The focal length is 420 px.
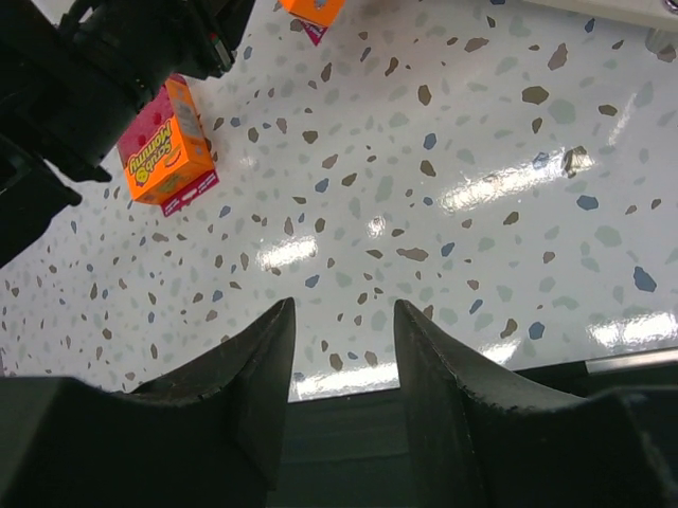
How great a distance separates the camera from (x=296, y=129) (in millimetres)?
459

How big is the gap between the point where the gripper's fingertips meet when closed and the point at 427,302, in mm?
260

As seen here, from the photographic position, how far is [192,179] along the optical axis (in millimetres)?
514

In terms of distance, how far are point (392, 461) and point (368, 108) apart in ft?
1.161

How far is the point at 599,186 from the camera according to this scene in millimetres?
336

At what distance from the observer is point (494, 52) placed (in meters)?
0.370

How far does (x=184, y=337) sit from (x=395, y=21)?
1.439ft

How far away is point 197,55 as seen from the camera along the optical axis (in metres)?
0.298

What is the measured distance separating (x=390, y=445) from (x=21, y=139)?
1.262 ft

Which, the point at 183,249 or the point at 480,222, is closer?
the point at 480,222

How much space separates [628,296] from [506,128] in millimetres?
172

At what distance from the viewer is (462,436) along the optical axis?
63mm

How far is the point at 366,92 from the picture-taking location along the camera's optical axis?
16.68 inches

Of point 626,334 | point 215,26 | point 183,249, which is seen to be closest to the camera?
point 215,26

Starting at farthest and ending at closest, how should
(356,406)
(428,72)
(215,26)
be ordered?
1. (356,406)
2. (428,72)
3. (215,26)

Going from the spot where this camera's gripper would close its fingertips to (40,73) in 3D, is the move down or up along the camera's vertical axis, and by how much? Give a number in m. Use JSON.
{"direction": "up", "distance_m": 0.121}

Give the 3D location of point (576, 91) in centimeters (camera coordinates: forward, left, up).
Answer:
(34.2, -19.1, 14.0)

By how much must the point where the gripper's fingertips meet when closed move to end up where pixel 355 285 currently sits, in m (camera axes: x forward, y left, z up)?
(0.280, -0.010, -0.008)

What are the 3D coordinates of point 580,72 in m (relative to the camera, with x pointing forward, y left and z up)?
(0.341, -0.193, 0.156)

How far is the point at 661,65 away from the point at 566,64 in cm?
6.6

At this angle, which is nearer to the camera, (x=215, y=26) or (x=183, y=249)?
(x=215, y=26)

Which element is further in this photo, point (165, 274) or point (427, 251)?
point (165, 274)

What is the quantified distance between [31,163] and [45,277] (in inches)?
20.84

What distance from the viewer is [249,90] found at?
48.7 centimetres

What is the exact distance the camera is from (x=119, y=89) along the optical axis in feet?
0.870

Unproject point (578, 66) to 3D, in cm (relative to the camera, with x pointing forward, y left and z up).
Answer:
(34.1, -19.2, 16.1)

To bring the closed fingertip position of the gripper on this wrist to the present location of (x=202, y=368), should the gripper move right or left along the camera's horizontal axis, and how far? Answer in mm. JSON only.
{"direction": "left", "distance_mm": 28}
